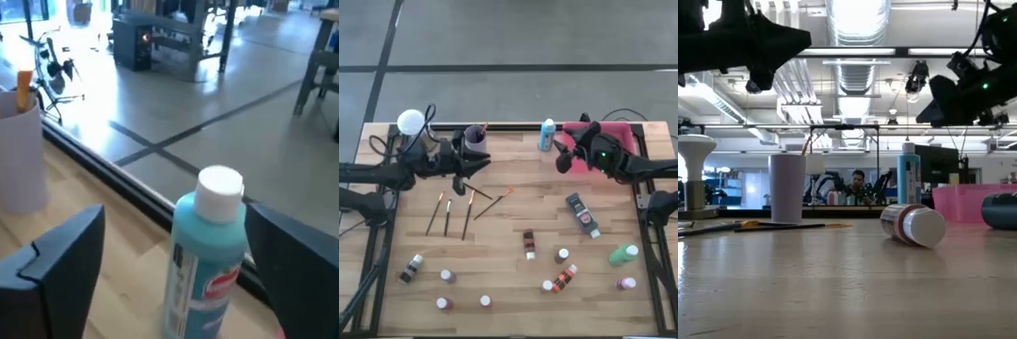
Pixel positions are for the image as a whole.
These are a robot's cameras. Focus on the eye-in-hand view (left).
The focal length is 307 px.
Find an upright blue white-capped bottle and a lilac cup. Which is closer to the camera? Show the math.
Upright blue white-capped bottle: at (207, 254), depth ~ 17.9 cm
Lilac cup: at (8, 154), depth ~ 31.8 cm
Depths: 17.9 < 31.8
Answer: upright blue white-capped bottle
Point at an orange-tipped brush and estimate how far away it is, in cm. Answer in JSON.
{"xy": [23, 89], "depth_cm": 29.9}
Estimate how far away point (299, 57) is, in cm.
417.6
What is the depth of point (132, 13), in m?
3.403
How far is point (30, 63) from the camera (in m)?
3.515
